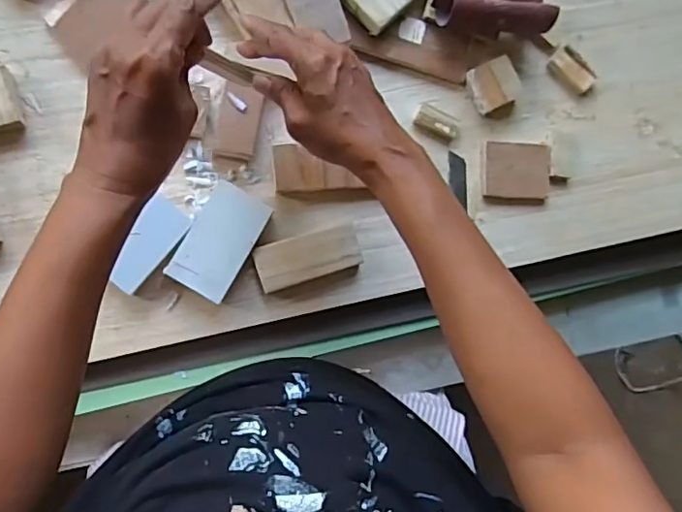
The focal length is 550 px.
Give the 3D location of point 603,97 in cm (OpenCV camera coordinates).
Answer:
(25.3, -15.4, 55.3)

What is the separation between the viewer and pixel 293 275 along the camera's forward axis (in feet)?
1.537

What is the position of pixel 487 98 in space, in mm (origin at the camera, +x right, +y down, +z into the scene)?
(134, -144, 516)

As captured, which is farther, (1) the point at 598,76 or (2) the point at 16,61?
(1) the point at 598,76

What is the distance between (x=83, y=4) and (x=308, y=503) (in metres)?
0.425

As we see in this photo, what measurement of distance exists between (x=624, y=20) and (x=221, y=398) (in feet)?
1.709

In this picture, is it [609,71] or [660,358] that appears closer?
[609,71]

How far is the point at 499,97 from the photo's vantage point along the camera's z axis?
1.689ft

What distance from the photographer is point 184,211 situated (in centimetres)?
45.8

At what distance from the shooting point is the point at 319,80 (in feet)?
1.136

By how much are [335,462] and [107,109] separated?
22.4 centimetres

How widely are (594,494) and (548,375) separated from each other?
0.210 feet

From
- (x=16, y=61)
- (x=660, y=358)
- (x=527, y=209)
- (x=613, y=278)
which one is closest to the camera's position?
(x=16, y=61)

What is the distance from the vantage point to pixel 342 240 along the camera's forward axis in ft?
1.563

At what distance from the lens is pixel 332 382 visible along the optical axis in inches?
15.86

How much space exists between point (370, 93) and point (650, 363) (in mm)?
1315

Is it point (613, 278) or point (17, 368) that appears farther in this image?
point (613, 278)

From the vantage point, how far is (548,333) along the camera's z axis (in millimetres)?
335

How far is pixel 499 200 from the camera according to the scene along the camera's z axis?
1.714 feet

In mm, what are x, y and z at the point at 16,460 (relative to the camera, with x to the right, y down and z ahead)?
(-166, 104, 273)

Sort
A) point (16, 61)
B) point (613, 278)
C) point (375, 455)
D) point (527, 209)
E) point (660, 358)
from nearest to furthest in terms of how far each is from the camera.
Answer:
point (375, 455)
point (16, 61)
point (527, 209)
point (613, 278)
point (660, 358)

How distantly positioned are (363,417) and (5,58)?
40.1cm

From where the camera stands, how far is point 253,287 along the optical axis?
0.473 meters
